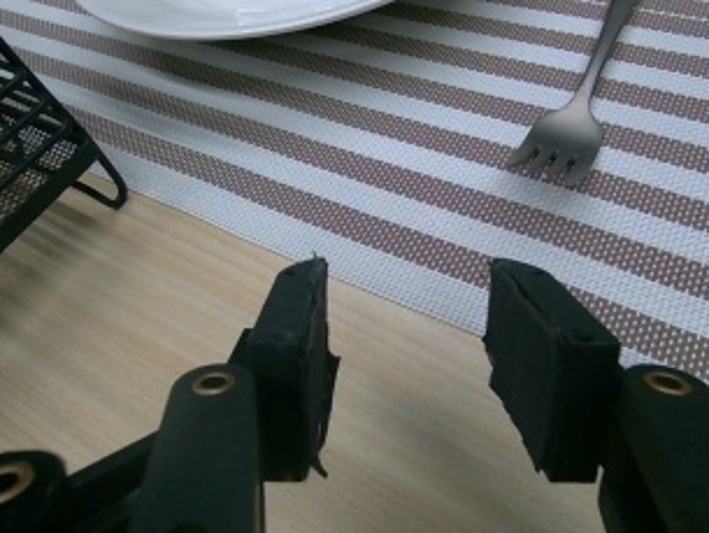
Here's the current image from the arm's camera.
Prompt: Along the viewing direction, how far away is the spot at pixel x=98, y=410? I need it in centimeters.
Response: 14.7cm, roughly.

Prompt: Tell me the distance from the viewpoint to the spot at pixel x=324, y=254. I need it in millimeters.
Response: Somewhere near 163mm.

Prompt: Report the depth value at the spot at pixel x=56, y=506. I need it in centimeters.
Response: The camera is 5.5cm from the spot at pixel x=56, y=506.

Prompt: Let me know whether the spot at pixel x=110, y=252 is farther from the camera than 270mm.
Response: No

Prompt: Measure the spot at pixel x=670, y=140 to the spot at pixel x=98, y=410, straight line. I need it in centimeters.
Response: It comes to 19.9cm.

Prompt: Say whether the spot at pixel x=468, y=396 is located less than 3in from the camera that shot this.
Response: No

